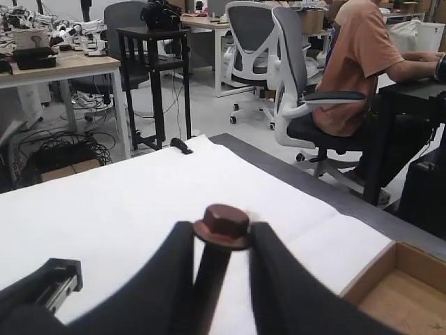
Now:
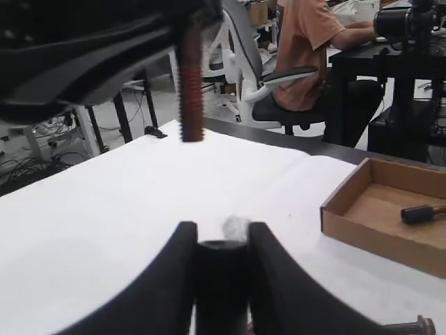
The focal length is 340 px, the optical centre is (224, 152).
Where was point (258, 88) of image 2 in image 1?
[297, 105]
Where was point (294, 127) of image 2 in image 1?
[329, 150]
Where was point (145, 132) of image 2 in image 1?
[172, 143]
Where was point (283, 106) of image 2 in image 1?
[321, 128]
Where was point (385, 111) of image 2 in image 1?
[430, 152]
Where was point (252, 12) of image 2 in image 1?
[306, 19]
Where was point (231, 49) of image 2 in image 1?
[278, 56]
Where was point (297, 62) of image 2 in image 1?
[344, 85]
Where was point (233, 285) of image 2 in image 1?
moved
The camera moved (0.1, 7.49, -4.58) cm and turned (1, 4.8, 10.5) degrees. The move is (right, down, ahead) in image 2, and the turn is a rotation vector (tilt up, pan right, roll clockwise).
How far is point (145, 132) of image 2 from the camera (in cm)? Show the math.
Same point in image 1: (172, 143)
Lens distortion: small
With the camera's turn undone = (172, 143) rotated by (-1, -4.8, -10.5) degrees = (142, 161)
Disparity in y = 161 - 132 = 29 px
Pixels from centre = 161 - 152 = 9 px
Depth = (focal length * move down - pixels from centre * move ahead) / disparity = (340 * 7.49 - 9 * (-4.58)) / 29 = (2546.6 - (-41.22)) / 29 = 2587.82 / 29 = 89.2 cm
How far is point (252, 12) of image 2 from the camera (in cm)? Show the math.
Same point in image 1: (306, 19)
Lens distortion: small
With the camera's turn undone = (306, 19) rotated by (-1, -4.8, -10.5) degrees = (252, 18)
Disparity in y = 18 - 12 = 6 px, too small to triangulate
Depth: about 343.0 cm
